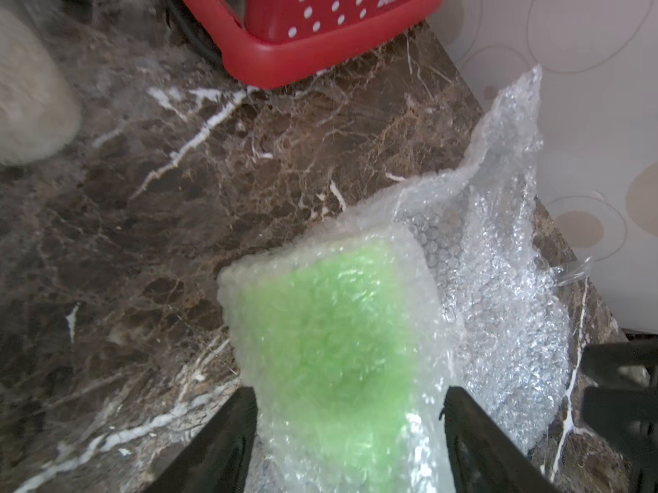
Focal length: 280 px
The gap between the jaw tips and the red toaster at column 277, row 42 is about 8 in.
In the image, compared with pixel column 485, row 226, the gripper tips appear lower.
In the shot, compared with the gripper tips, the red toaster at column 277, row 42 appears higher.
